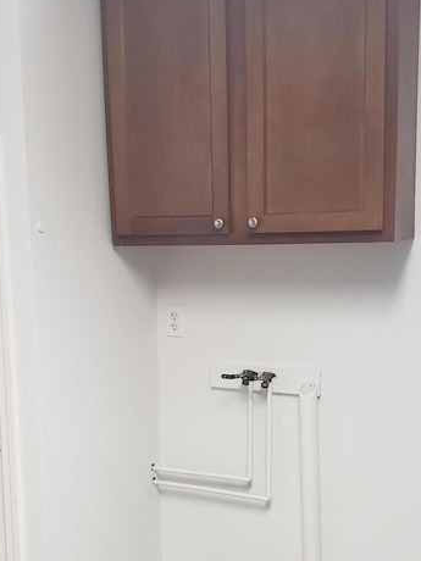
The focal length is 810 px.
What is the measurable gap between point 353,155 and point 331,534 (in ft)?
4.33

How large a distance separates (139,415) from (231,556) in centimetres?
65

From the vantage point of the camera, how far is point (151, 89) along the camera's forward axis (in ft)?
8.48

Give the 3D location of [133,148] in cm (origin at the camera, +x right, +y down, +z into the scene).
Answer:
(-24, -41, 263)

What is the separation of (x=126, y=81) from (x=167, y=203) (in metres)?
0.40

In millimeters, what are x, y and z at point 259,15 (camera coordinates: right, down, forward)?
(138, -751, 2421)

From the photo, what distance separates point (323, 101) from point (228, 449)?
1.28 meters

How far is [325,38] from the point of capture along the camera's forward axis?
2354mm

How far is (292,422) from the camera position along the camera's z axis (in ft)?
9.26

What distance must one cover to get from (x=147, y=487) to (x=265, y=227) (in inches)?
45.2

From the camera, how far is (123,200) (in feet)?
8.74

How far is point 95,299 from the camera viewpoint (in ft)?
8.70

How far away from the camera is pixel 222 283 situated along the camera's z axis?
9.53 ft

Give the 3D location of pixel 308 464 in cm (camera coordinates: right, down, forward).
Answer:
(33, 63, 273)

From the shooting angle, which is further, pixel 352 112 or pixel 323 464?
pixel 323 464

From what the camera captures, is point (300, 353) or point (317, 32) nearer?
point (317, 32)

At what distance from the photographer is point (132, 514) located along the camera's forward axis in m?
2.89

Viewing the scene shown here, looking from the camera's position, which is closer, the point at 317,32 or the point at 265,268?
the point at 317,32

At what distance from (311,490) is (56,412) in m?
0.92

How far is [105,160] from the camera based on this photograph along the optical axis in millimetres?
2708

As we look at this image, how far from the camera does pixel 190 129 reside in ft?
8.33
